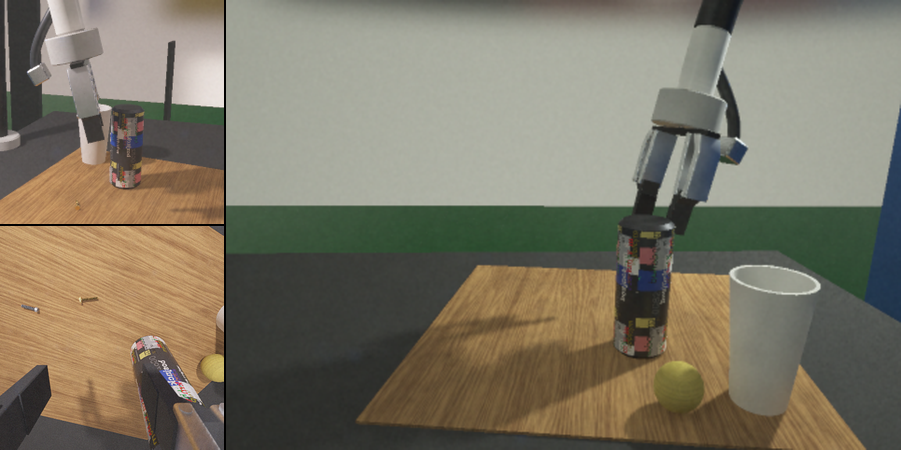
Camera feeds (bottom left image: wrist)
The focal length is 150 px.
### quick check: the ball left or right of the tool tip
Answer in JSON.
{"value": "right"}

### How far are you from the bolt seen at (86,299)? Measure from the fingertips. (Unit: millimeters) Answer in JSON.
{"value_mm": 108}

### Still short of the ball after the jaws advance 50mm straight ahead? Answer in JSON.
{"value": true}

